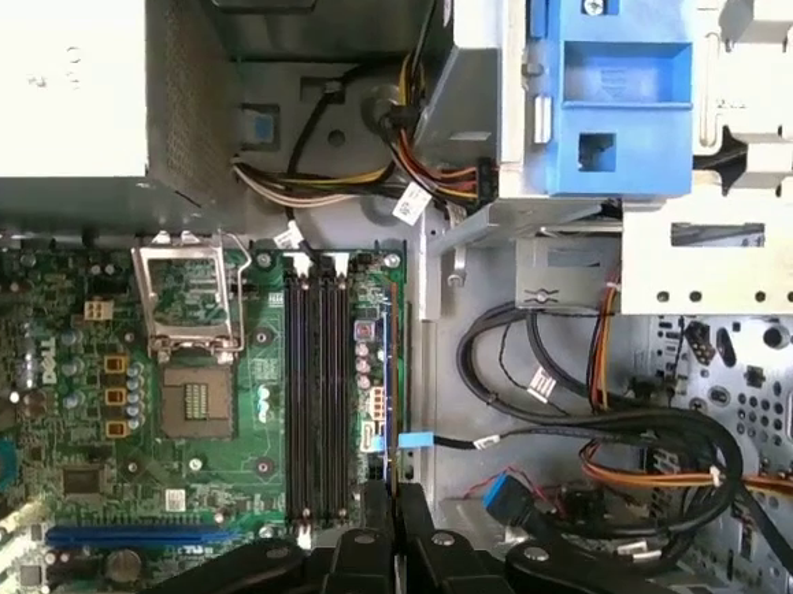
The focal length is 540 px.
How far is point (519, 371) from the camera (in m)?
0.326
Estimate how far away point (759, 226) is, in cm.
16.5
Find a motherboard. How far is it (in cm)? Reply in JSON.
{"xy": [192, 411], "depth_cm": 31.0}
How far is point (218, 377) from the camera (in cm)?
30.8
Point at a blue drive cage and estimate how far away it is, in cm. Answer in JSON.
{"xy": [615, 55], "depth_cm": 15.6}
